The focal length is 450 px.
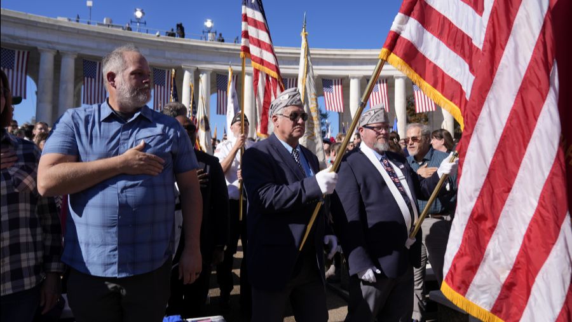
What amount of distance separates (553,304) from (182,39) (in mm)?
35713

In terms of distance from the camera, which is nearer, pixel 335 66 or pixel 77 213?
pixel 77 213

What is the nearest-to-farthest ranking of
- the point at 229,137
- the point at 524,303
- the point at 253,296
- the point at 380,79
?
1. the point at 524,303
2. the point at 253,296
3. the point at 229,137
4. the point at 380,79

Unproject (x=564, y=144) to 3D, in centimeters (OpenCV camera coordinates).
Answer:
(172, -10, 277)

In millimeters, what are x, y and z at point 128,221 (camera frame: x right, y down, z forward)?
(-919, 354, 2605)

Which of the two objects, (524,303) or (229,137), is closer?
(524,303)

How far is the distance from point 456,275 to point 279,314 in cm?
140

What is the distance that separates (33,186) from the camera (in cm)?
266

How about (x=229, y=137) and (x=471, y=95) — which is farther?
(x=229, y=137)

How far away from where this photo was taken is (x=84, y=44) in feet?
106

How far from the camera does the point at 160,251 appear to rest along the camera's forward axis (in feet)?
8.96

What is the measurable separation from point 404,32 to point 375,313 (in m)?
2.28

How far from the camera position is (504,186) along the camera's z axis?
2.59m

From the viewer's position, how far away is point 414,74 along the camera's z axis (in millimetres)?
3193

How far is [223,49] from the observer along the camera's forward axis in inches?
1409

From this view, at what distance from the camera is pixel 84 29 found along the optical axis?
3203 cm

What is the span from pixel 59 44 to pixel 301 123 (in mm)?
33402

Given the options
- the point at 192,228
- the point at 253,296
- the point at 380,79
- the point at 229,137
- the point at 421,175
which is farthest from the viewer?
the point at 380,79

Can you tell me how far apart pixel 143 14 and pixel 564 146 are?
39.7m

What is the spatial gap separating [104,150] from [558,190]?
2595mm

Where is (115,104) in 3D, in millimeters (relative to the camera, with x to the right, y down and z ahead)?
(-1059, -354, 2779)

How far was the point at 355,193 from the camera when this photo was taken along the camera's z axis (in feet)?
12.9

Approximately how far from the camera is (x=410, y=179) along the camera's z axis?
434 centimetres
